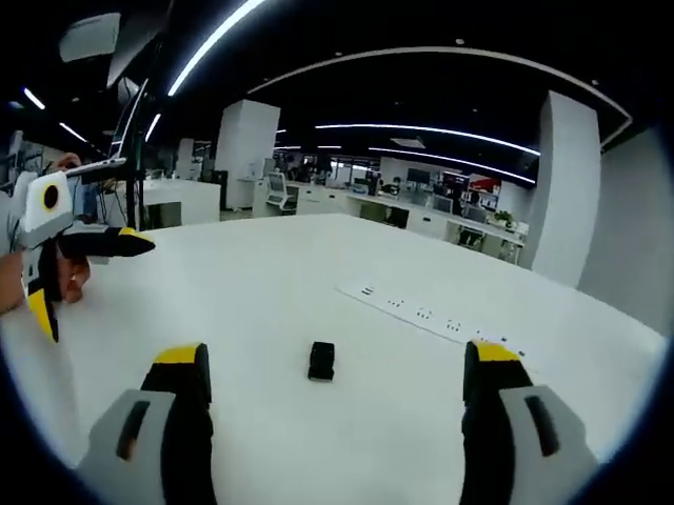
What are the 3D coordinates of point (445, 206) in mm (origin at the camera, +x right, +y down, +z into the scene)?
(1847, -762, 3363)

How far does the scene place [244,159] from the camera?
13.137 feet

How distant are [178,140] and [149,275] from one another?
6000 mm

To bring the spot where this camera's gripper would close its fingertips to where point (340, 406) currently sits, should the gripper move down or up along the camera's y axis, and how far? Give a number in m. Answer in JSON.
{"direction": "down", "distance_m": 0.052}

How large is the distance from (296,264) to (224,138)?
502.0cm

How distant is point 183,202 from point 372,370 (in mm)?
1943

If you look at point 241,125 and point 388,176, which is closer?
point 241,125

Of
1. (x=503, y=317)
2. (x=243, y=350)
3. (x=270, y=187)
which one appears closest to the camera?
(x=243, y=350)

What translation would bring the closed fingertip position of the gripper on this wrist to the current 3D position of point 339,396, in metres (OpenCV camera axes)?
(-0.009, 0.049, 0.008)

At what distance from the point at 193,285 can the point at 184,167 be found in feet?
19.356

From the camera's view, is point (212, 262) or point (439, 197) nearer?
point (212, 262)

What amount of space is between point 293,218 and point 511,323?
66.2cm

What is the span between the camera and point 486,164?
13.043 ft

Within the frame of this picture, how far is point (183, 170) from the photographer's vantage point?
4365 mm

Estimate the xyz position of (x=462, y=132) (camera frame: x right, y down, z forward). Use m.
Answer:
(2.462, -2.334, 3.342)

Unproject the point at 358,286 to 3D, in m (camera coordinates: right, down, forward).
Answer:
(0.032, 0.049, 0.312)

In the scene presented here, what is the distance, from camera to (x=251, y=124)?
12.616ft

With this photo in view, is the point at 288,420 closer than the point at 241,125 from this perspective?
Yes

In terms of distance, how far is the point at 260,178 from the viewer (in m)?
3.866

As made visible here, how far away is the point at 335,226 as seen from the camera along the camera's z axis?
2.216 feet

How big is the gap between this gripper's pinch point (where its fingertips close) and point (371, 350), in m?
0.073

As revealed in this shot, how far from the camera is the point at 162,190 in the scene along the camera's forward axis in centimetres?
135.3

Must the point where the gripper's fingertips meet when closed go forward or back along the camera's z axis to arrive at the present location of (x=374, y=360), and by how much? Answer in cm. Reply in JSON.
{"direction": "forward", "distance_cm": 4.9}

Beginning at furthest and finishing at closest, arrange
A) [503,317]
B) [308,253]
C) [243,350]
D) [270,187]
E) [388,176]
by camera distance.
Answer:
[388,176], [270,187], [308,253], [503,317], [243,350]

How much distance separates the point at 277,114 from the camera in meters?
4.166

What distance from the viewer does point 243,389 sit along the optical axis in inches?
4.95

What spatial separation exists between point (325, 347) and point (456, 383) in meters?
0.122
